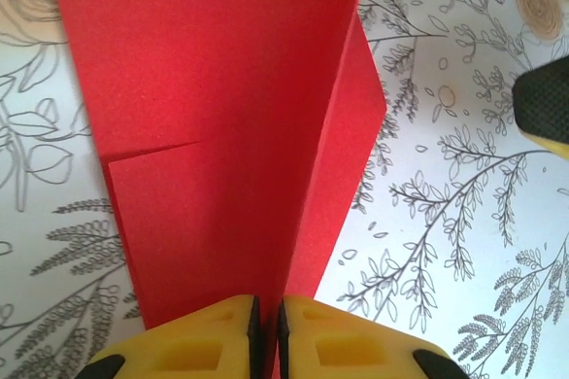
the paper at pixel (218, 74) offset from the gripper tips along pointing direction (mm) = 38
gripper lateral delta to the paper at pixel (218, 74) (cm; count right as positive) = -1.4
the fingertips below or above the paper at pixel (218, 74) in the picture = below
